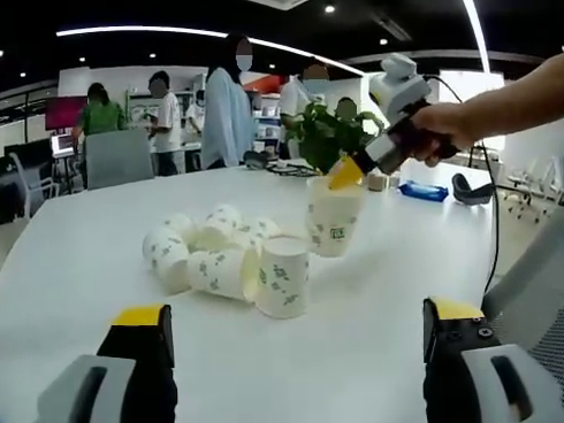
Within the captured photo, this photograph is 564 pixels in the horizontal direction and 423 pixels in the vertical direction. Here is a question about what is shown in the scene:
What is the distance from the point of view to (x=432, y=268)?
0.349 meters

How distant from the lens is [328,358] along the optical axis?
0.214m

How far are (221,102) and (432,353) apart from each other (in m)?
1.506

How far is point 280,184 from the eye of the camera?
90.2cm

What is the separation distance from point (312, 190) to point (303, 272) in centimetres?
9.7

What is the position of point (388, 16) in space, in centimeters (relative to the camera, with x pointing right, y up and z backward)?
(171.5, 316.8, -273.3)

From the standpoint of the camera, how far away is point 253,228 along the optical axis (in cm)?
38.9

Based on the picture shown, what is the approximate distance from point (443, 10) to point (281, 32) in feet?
10.013

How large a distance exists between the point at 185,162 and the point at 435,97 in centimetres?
550.3

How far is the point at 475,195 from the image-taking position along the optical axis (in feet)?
1.944

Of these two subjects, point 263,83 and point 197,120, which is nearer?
point 197,120

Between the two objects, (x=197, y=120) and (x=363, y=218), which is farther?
(x=197, y=120)

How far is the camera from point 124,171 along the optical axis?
1.279 m

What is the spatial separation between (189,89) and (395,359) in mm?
6021

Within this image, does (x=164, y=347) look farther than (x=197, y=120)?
No

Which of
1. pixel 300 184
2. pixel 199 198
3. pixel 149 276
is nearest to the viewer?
pixel 149 276

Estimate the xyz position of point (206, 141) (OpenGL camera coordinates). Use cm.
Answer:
(-47.7, 42.8, -143.0)

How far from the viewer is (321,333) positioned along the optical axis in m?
0.248

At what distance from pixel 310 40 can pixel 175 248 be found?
537.3 centimetres

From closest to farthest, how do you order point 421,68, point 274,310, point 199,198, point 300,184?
point 274,310 < point 199,198 < point 300,184 < point 421,68

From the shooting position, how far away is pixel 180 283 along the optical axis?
12.01 inches

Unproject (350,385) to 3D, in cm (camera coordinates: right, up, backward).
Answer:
(6.0, -16.5, -17.8)

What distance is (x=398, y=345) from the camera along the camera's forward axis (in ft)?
0.708
